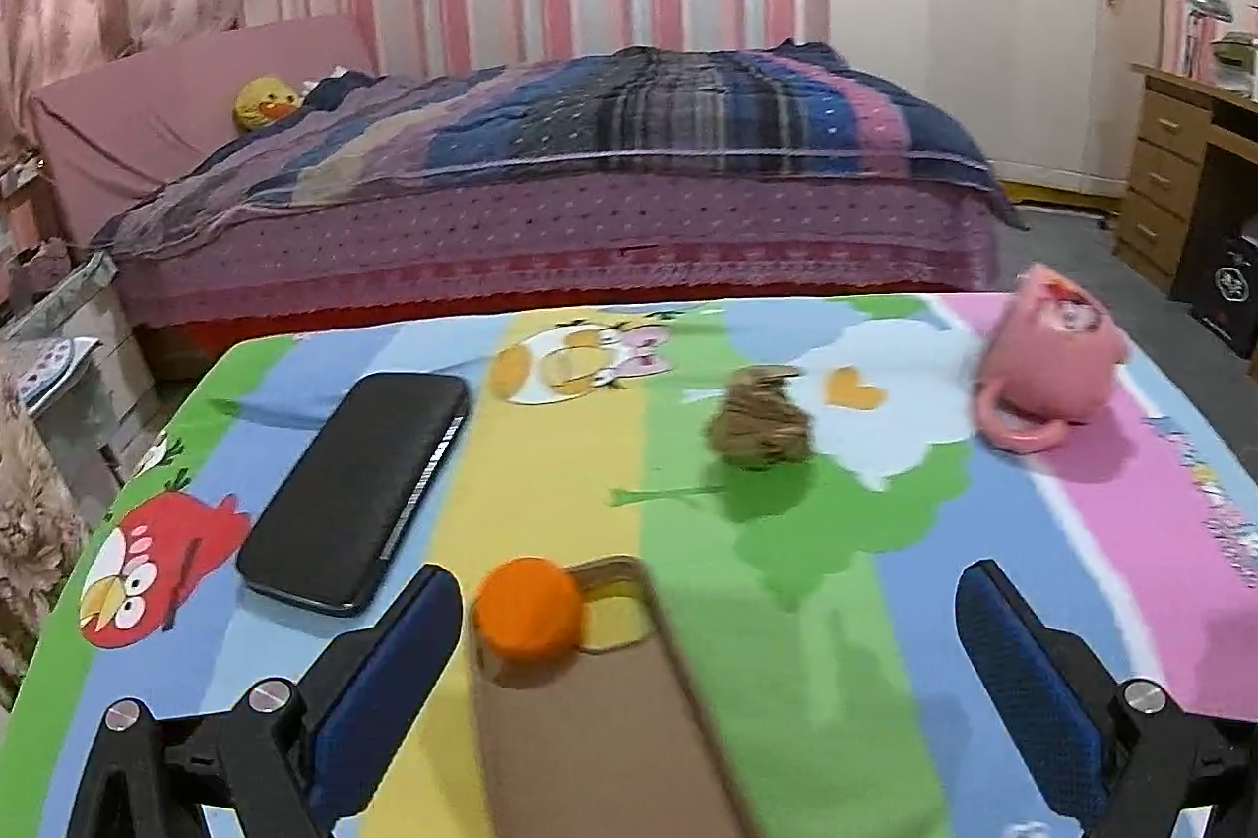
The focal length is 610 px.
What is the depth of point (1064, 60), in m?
1.918
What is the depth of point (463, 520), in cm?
26.0
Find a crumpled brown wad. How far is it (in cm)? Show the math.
Position in the image: (762, 422)
Opposite edges: (747, 367), (765, 467)
Apparent size = sqrt((765 - 747)**2 + (467 - 367)**2) = 102 px
Real size ~ 4.7 cm
Distance = focal length * real size / apparent size = 610 * 4.7 / 102 = 28.1 cm
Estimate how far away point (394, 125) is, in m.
1.132
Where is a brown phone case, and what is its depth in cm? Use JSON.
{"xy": [627, 779], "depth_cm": 16.5}
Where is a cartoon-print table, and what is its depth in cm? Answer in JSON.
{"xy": [1149, 563], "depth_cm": 21.7}
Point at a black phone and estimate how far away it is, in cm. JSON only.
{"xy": [356, 494], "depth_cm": 25.2}
